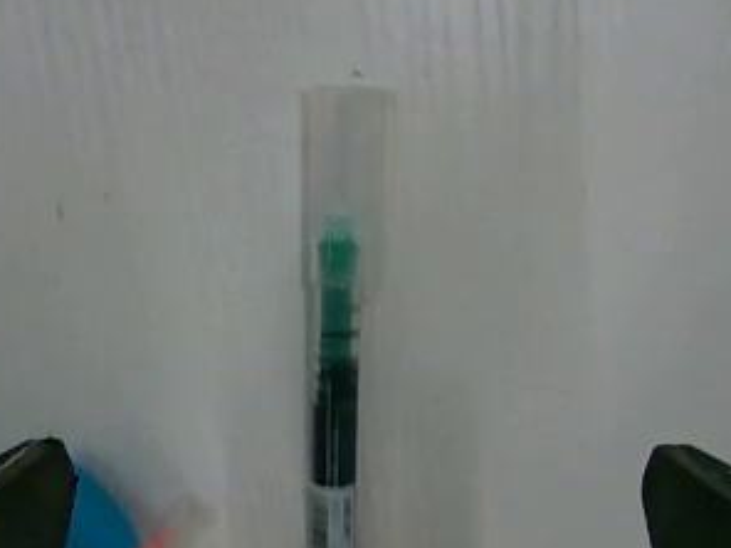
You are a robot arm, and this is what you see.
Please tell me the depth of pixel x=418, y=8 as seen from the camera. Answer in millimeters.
196

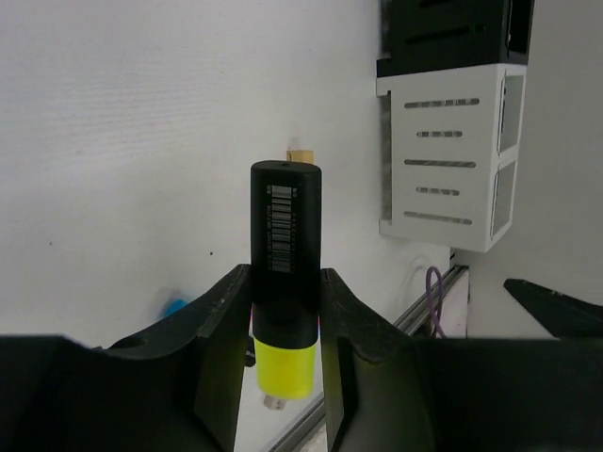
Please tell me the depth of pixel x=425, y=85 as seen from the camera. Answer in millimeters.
381

